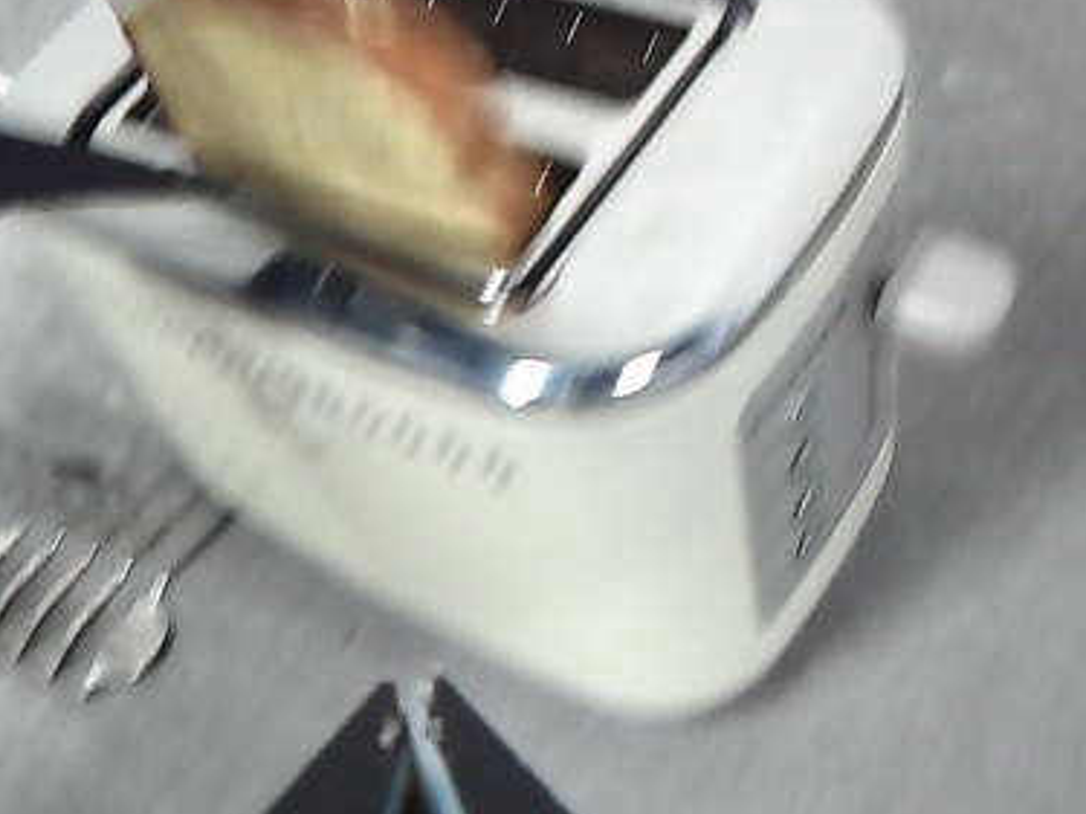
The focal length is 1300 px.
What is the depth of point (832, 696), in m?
0.413
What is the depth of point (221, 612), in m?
0.492
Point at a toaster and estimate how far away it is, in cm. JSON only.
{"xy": [600, 459], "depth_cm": 29.7}
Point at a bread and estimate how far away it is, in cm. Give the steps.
Location: (322, 91)
Edges: (143, 4), (542, 182)
Size in pixels = √((542 − 143)² + (182 − 4)²) = 437 px
Actual size ≈ 10.5 cm
Depth = focal length × actual size / size in pixels = 1300 × 10.5 / 437 = 31.2 cm
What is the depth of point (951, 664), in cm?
40.9
